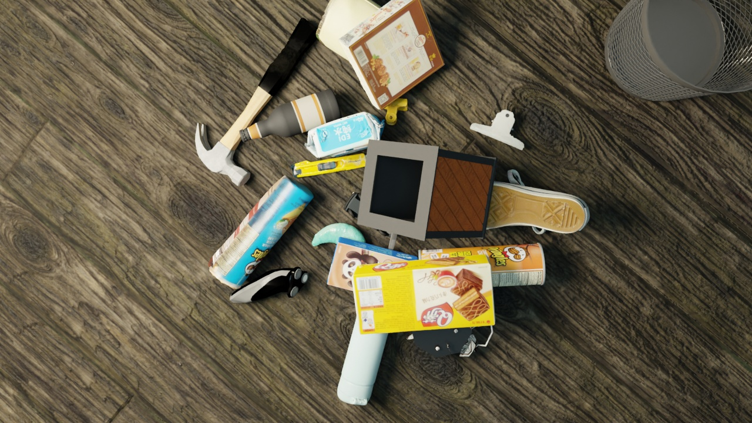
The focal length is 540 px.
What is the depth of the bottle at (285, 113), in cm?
97.1
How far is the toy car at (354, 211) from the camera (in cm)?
100.1
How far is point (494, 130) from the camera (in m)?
0.953
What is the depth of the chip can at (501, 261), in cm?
97.0
